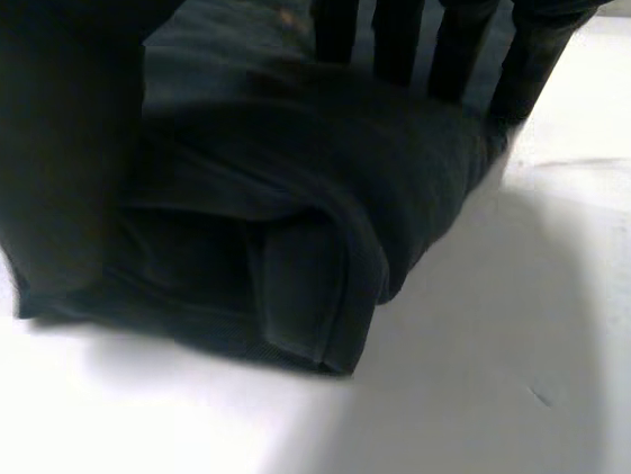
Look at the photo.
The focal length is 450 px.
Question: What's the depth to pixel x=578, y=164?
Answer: about 19.1 centimetres

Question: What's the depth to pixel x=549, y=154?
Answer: about 19.9 centimetres

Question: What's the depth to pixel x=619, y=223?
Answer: about 15.2 centimetres

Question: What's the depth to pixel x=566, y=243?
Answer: about 14.1 centimetres

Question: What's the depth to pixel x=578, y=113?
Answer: about 24.5 centimetres

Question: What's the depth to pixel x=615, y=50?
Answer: about 37.7 centimetres

